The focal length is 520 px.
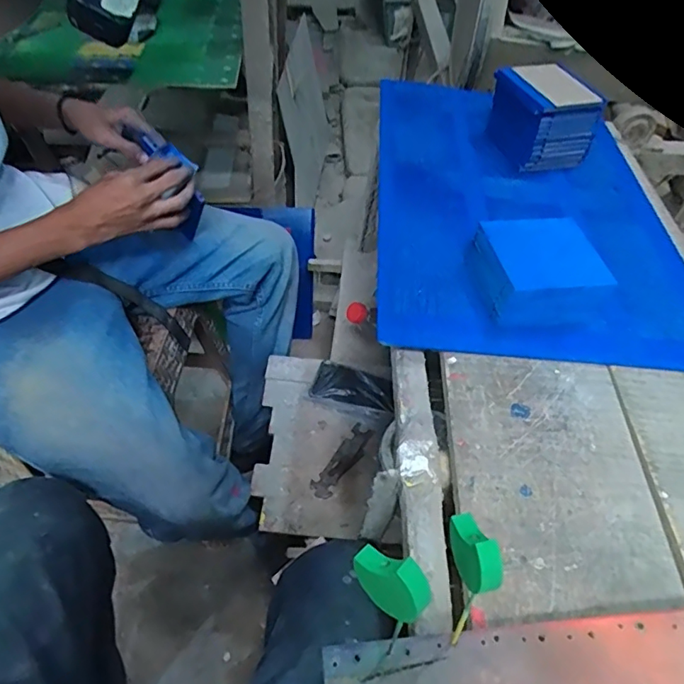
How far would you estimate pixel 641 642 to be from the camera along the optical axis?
0.363 metres

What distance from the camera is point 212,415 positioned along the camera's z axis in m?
1.191

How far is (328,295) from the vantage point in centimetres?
139.0

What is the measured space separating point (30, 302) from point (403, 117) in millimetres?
617

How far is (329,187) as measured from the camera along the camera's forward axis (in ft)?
6.203

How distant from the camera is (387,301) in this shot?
1.888 ft

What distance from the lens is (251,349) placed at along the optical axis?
36.96 inches

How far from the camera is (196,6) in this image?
3.272ft

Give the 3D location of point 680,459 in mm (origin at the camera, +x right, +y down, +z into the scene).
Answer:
(316, 109, 485)

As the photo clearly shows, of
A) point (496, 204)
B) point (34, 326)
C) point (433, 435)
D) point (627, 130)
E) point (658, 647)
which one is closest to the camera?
point (658, 647)

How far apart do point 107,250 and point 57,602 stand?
0.436 metres

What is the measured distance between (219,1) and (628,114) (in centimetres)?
84.9

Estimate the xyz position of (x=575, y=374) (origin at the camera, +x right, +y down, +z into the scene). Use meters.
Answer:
(0.244, 0.034, 0.544)

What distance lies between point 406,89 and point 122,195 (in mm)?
584

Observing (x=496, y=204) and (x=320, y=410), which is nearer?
(x=496, y=204)

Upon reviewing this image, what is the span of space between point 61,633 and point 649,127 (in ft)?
4.147

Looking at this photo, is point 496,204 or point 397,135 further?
point 397,135

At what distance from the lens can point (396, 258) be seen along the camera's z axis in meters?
0.618

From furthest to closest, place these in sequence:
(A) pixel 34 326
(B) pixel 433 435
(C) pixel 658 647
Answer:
(A) pixel 34 326 > (B) pixel 433 435 > (C) pixel 658 647

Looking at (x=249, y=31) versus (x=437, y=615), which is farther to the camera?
(x=249, y=31)

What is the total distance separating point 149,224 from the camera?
636 millimetres

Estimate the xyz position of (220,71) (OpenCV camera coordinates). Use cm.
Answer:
(-20.1, -44.8, 86.0)

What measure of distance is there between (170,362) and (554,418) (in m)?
0.515
